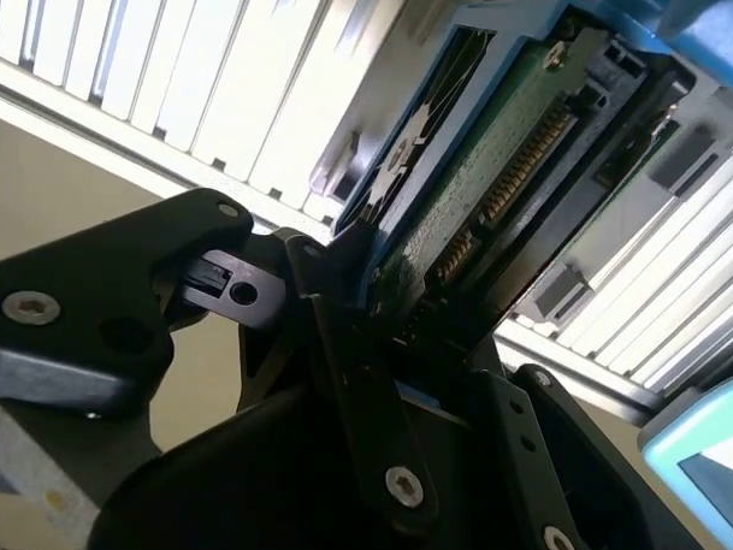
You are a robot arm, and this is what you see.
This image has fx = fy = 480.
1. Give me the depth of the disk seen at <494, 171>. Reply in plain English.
The z-distance from the camera to the disk seen at <494, 171> is 0.101 m.
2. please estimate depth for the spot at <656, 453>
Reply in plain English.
The spot at <656, 453> sits 0.378 m from the camera.
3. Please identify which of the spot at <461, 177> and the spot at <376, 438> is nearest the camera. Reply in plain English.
Measured from the camera, the closer of the spot at <461, 177> and the spot at <376, 438> is the spot at <376, 438>.
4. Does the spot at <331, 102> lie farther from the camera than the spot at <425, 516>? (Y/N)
Y
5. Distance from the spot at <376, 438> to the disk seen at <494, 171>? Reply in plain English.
The real-world distance between the disk seen at <494, 171> and the spot at <376, 438> is approximately 0.061 m.
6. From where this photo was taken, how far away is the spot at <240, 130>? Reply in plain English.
The range from the camera to the spot at <240, 130> is 0.300 m.
